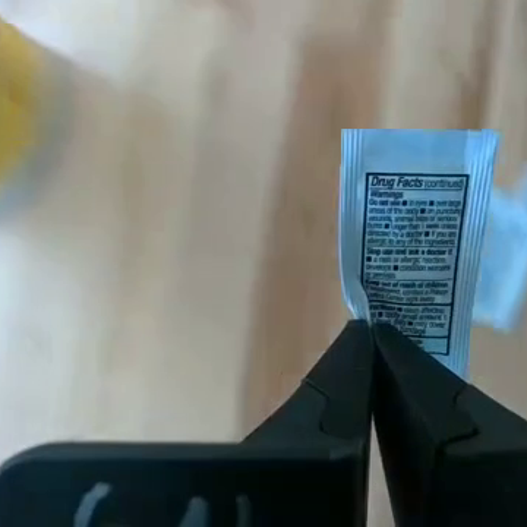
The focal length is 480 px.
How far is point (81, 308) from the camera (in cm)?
22.8
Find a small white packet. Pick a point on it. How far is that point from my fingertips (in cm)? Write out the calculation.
Where the fingertips would meet: pixel (376, 350), depth ≈ 11.0 cm
Small white packet: pixel (417, 236), depth ≈ 10.3 cm
Ahead = object depth - fingertip depth = 10.3 - 11.0 = -0.7 cm
Right of the fingertips ≈ 0.8 cm
Down from the fingertips ≈ -2.6 cm
Distance = √(ahead² + right² + down²) = √((-0.7)² + 0.8² + (-2.6)²) = 2.8 cm
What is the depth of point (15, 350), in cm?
23.4
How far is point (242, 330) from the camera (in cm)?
20.7
